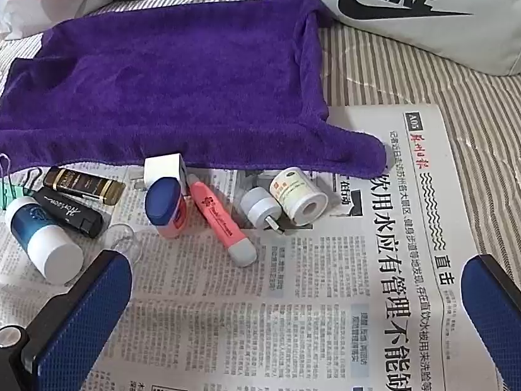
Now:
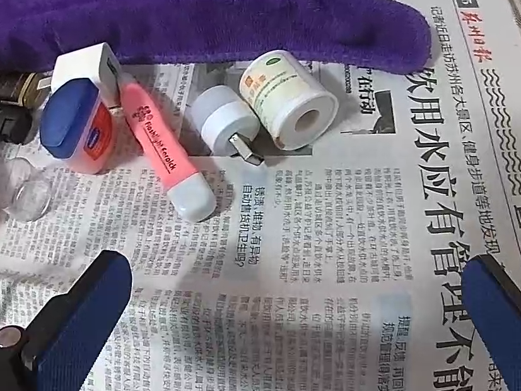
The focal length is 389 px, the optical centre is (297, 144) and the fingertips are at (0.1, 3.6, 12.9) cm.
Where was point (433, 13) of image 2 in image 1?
[391, 136]
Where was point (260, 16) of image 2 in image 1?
[280, 144]
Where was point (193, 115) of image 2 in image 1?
[241, 205]
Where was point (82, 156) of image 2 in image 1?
[171, 226]
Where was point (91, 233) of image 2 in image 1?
[175, 274]
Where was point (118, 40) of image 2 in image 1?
[186, 151]
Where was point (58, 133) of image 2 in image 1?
[159, 211]
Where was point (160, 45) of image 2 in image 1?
[214, 157]
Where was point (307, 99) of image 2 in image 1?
[310, 197]
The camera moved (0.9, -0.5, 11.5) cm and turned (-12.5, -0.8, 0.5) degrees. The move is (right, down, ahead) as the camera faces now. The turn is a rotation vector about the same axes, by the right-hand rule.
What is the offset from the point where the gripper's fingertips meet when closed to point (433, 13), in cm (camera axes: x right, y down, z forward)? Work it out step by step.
Same point in image 1: (391, 136)
Lens distortion: too large to triangulate
Depth ≈ 19.5 cm
Right of the camera ≈ 7.4 cm
Down from the camera ≈ -7.1 cm
Offset = (right, down, depth) - fingertips = (7.4, -7.1, 19.5) - (0.1, 3.6, 12.9) = (7.3, -10.7, 6.6) cm
Between the fingers? no
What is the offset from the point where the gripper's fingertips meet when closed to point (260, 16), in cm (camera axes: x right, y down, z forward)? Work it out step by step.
Same point in image 1: (280, 144)
Lens distortion: too large to triangulate
Depth ≈ 16.9 cm
Right of the camera ≈ -1.7 cm
Down from the camera ≈ -5.8 cm
Offset = (right, down, depth) - fingertips = (-1.7, -5.8, 16.9) - (0.1, 3.6, 12.9) = (-1.8, -9.4, 4.0) cm
Between the fingers? no
